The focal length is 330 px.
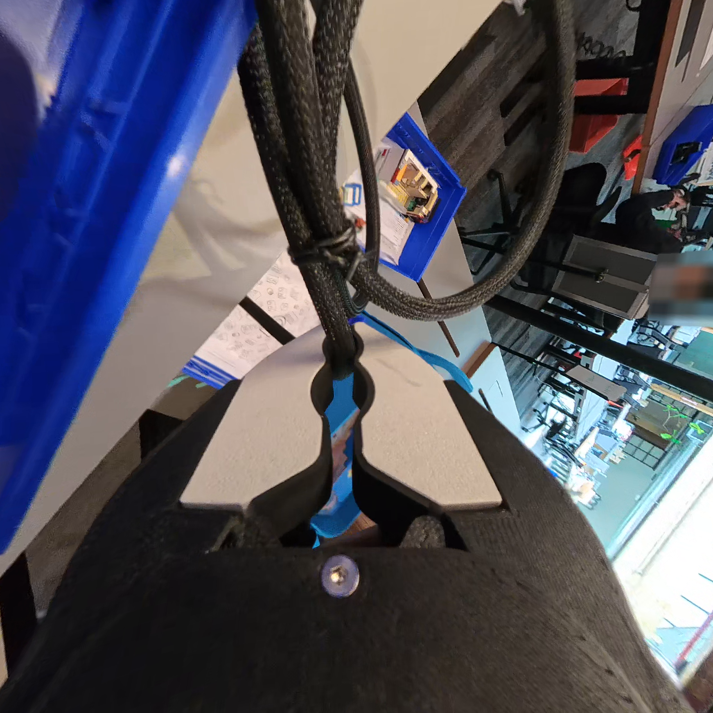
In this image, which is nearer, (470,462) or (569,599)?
(569,599)

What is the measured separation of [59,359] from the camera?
6.6 centimetres

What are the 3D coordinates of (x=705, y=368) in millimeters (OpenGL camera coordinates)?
(5097, -187, -4996)

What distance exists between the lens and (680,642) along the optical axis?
4091mm

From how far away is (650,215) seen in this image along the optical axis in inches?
59.00

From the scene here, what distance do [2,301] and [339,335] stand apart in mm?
102

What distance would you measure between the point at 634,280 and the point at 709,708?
5.201 metres

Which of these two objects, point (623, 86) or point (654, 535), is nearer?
point (623, 86)

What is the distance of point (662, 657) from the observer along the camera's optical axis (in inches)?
161.24

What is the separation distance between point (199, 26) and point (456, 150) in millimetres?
2057

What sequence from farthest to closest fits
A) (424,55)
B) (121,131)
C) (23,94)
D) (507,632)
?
(424,55) > (23,94) > (121,131) > (507,632)

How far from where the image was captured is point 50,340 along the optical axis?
0.228ft

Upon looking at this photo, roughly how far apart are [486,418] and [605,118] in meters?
2.878

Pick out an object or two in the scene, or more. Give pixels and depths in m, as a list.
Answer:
- bin (94, 193): 0.069 m
- white table (217, 168): 0.145 m
- tray (437, 232): 0.703 m

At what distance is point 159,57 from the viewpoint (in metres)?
0.063

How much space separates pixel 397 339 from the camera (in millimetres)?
556

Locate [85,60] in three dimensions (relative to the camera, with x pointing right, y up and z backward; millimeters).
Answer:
(-78, 84, -90)

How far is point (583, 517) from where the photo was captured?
0.064 m
